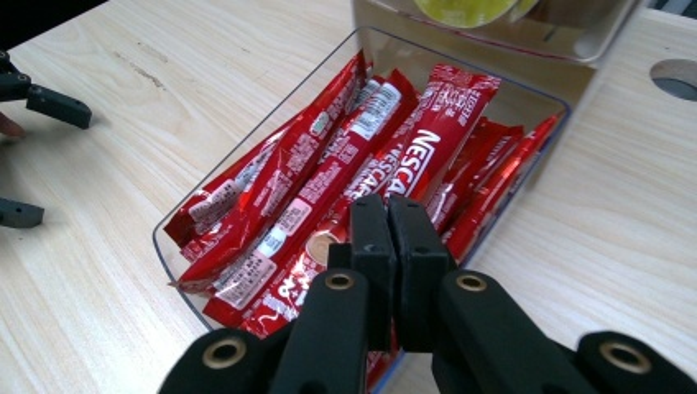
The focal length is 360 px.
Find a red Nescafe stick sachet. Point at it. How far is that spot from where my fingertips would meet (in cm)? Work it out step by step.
Where the fingertips would meet: pixel (376, 217), depth ~ 11.2 cm
Red Nescafe stick sachet: pixel (214, 250), depth ~ 15.0 cm
Ahead = object depth - fingertip depth = 15.0 - 11.2 = 3.8 cm
Right of the fingertips ~ -6.5 cm
Down from the fingertips ~ 1.6 cm
Total distance = sqrt(ahead**2 + right**2 + down**2) = sqrt(3.8**2 + (-6.5)**2 + 1.6**2) = 7.7 cm
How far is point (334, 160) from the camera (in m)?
0.174
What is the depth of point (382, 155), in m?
0.174
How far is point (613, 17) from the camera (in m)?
0.121
